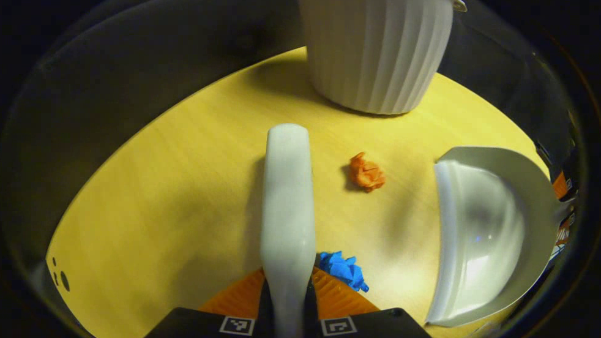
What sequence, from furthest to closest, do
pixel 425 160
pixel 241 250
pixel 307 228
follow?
pixel 425 160 → pixel 241 250 → pixel 307 228

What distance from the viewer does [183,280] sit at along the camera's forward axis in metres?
0.141

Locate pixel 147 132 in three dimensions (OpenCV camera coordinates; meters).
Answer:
(-0.228, -0.068, 0.225)

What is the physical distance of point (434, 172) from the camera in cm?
22.1

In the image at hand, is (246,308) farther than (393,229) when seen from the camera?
No

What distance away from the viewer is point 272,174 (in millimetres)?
134

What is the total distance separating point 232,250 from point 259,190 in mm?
76

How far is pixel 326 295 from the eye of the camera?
9.5 centimetres

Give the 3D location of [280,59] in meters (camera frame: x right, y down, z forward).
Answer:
(-0.034, -0.245, 0.329)

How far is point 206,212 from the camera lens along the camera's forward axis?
0.593 feet

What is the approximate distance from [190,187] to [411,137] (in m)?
0.299

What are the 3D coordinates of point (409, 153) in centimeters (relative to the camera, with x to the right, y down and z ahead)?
(14.6, -2.6, 23.5)

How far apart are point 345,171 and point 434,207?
0.126m

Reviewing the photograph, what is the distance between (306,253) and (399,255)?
5.03 inches

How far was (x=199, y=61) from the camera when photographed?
227 mm

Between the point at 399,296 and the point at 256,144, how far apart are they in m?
0.258

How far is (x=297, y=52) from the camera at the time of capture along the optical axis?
34.7 centimetres

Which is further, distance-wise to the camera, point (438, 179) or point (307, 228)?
point (438, 179)

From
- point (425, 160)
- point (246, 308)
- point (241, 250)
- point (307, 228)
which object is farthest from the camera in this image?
point (425, 160)

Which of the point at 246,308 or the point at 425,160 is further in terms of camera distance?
the point at 425,160

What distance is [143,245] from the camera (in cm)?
14.9

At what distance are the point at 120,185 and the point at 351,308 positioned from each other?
0.292 m

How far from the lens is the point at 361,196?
203 mm
